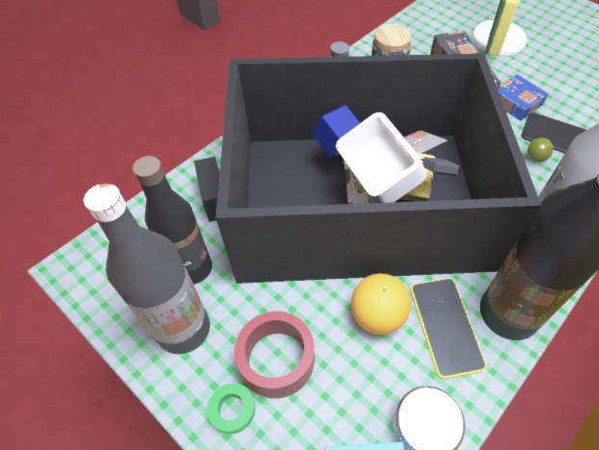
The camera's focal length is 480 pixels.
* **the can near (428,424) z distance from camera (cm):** 56.4
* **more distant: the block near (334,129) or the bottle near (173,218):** block
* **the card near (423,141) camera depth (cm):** 76.0
